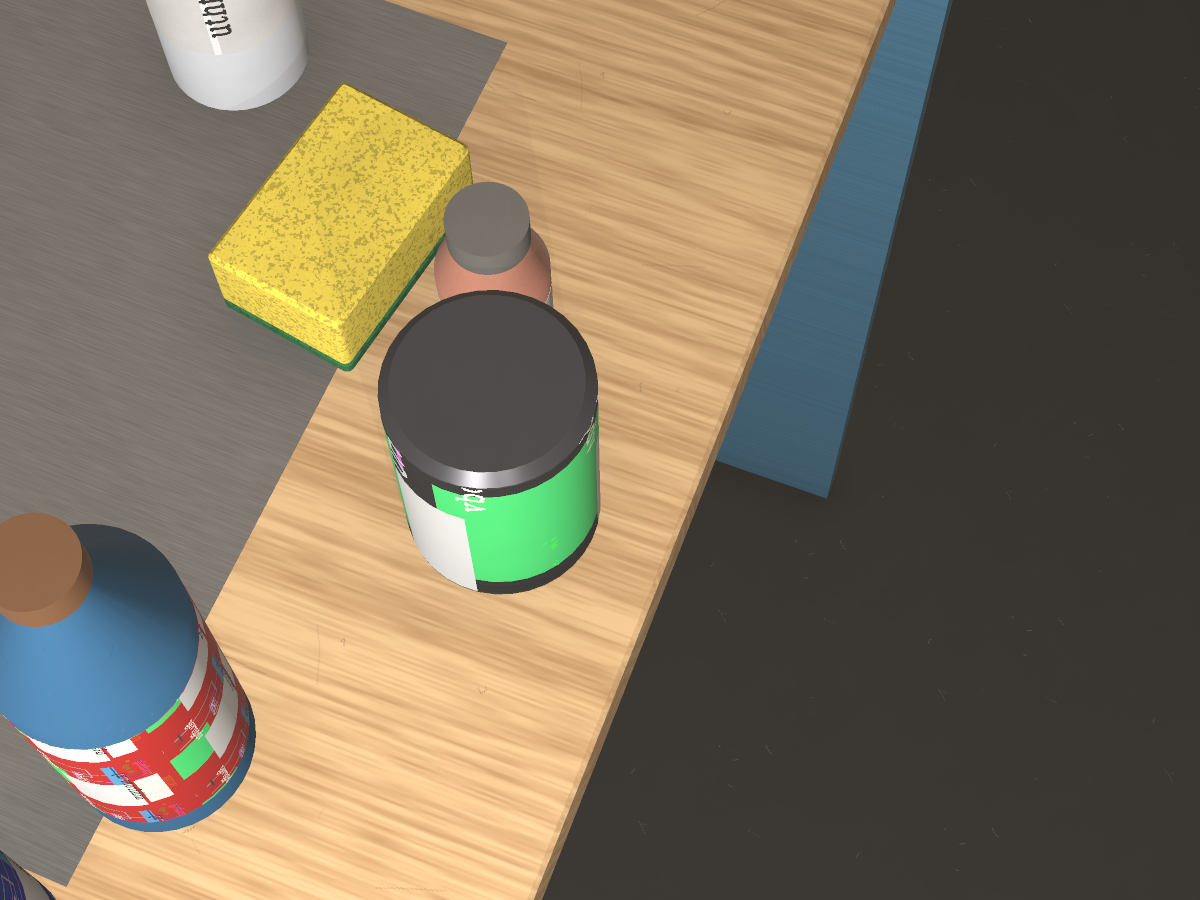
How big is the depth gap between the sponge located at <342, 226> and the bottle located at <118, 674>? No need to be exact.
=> 178 mm
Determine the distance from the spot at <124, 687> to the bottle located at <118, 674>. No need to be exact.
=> 5 mm
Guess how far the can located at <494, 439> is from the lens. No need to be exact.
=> 665 mm
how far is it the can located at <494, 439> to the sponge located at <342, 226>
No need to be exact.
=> 155 mm
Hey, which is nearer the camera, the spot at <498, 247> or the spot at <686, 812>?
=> the spot at <498, 247>
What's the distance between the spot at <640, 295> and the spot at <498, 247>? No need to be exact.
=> 127 mm
